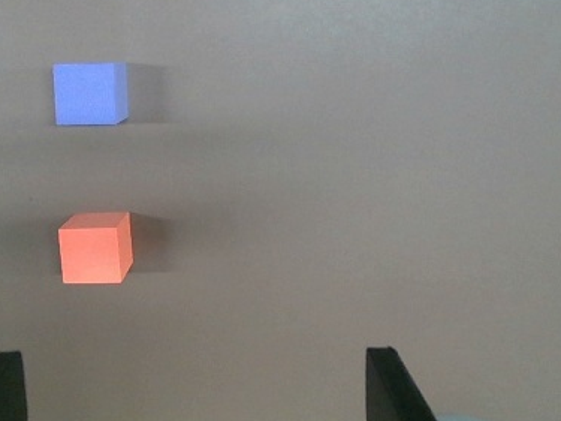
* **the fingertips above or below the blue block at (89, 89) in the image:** Below
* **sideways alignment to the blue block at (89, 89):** Left: 12.8 cm
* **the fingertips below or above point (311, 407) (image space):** Above
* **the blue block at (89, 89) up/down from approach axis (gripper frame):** Up: 7.0 cm
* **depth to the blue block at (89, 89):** 57.0 cm
